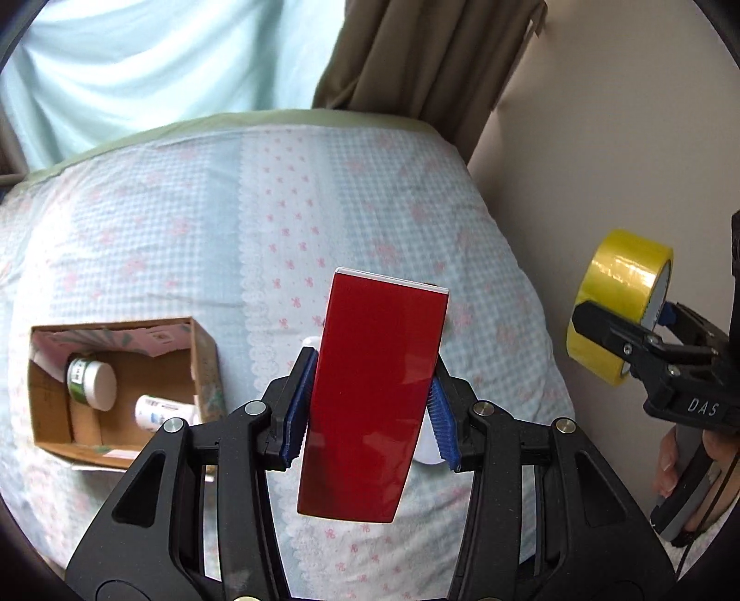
lens-to-pixel (204, 246) distance: 399 millimetres
line length pixel (419, 176) to pixel (204, 246): 443 millimetres
farther from camera (pixel (372, 330) vs pixel (419, 176)): pixel (419, 176)
depth reading for pixel (515, 283): 511 millimetres
depth of pixel (261, 104): 748 millimetres
closest between pixel (191, 146) and pixel (327, 328): pixel (327, 328)
